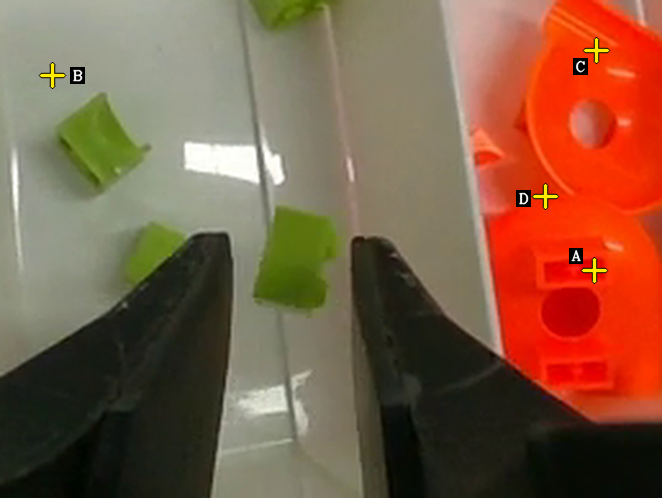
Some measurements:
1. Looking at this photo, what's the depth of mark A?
about 22.5 cm
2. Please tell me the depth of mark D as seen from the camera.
about 22.9 cm
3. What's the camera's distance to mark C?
about 23.7 cm
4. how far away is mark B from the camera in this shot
about 22.1 cm
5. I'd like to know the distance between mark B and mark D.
about 11.4 cm
